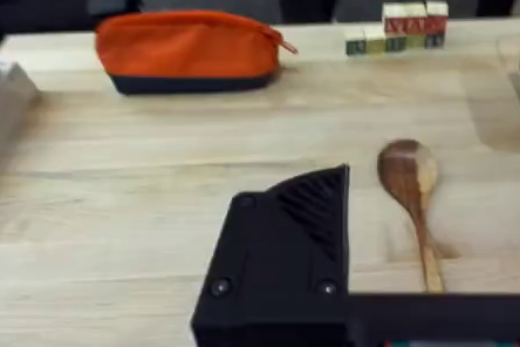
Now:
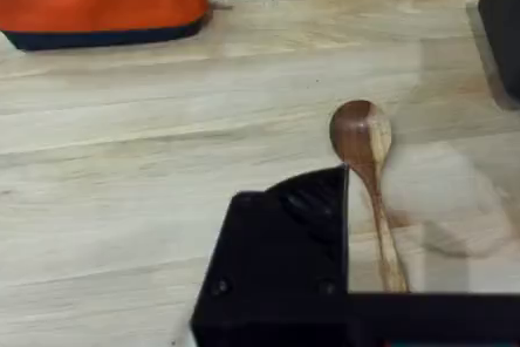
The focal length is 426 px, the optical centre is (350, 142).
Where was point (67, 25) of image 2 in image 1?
[163, 71]
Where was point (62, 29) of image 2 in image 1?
[158, 75]
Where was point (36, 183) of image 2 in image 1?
[107, 194]
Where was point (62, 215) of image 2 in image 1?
[122, 222]
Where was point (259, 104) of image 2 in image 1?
[313, 142]
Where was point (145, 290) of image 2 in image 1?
[182, 297]
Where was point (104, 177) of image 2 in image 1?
[166, 193]
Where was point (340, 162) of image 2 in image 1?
[386, 194]
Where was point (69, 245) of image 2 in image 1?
[121, 249]
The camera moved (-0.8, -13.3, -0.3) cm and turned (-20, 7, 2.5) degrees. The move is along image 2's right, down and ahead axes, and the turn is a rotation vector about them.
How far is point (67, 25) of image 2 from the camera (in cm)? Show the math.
In image 1: (163, 71)
Lens distortion: small
Without the rotation = (163, 71) rotated by (20, -7, -2.5) degrees = (58, -99)
Shift in y = -99 - 25 = -124 px
Pixels from centre = -99 - 142 = -241 px
Depth = (focal length * move down - pixels from centre * move ahead) / shift = (426 * (-13.3) - (-241) * (-0.3)) / (-124) = (-5665.8 - 72.3) / (-124) = -5738.1 / (-124) = 46.3 cm
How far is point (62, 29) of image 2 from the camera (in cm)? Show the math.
In image 1: (158, 75)
Lens distortion: small
Without the rotation = (158, 75) rotated by (20, -7, -2.5) degrees = (53, -93)
Shift in y = -93 - 29 = -122 px
Pixels from centre = -93 - 142 = -235 px
Depth = (focal length * move down - pixels from centre * move ahead) / shift = (426 * (-13.3) - (-235) * (-0.3)) / (-122) = (-5665.8 - 70.5) / (-122) = -5736.3 / (-122) = 47.0 cm
